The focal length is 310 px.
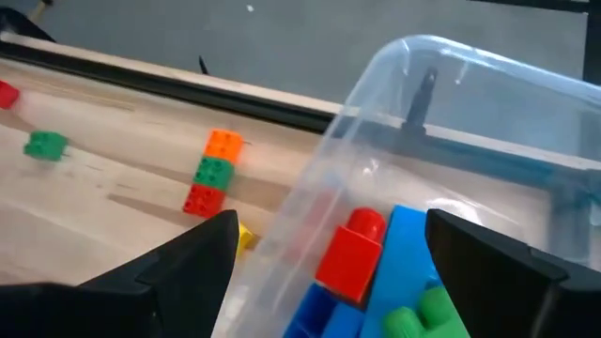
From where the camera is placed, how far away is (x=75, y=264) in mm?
323

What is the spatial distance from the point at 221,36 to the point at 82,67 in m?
1.37

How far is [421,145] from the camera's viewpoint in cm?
30.8

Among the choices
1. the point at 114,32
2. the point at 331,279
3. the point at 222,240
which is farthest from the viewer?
the point at 114,32

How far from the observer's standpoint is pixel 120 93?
40.3 cm

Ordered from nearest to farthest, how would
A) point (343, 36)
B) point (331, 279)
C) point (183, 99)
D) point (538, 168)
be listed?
point (331, 279), point (538, 168), point (183, 99), point (343, 36)

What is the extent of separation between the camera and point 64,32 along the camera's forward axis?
183.3 centimetres

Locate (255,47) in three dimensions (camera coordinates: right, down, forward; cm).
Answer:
(-26.2, -63.7, 158.8)

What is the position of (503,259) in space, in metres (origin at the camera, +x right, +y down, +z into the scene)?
(0.046, 0.021, 0.070)

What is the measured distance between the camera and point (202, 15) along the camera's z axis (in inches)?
68.24

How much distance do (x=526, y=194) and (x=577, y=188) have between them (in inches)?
1.51

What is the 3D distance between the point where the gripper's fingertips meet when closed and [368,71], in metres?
0.11

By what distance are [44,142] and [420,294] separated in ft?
1.46

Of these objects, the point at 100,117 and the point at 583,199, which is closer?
the point at 583,199

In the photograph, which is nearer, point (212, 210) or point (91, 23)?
point (212, 210)

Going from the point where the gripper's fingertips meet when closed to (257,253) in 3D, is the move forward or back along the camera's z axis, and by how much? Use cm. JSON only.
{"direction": "forward", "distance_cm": 4.7}

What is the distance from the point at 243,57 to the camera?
5.165 ft

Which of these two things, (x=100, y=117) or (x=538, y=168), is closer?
(x=538, y=168)

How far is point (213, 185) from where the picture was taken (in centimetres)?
31.4

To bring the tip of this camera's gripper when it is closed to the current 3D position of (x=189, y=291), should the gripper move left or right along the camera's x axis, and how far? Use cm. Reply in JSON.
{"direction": "left", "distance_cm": 3.8}

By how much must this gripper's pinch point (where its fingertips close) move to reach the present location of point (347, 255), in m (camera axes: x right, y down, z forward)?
(0.016, 0.037, 0.087)

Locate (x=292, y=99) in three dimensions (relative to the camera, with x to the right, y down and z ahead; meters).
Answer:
(-0.016, -0.081, 0.351)

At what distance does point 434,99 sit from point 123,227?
336 millimetres

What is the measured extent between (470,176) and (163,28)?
192.0cm

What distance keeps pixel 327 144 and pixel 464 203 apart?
0.19 m

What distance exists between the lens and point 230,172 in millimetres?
326

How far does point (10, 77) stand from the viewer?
44.3cm
